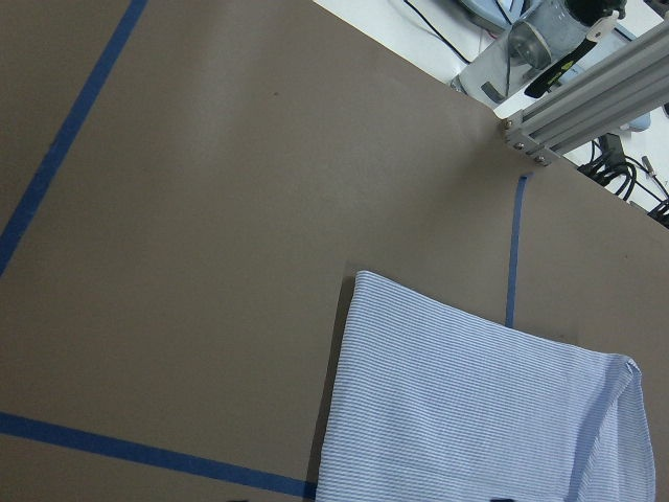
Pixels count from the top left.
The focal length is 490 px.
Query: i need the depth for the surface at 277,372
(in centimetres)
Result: approx. 34.0 cm
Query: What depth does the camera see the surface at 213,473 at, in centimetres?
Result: approx. 30.2 cm
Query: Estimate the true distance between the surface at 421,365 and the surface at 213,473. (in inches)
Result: approx. 7.1 in
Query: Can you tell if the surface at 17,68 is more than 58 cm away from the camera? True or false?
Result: false
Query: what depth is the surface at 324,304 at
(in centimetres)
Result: approx. 37.3 cm
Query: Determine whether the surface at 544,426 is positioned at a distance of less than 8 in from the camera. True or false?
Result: false
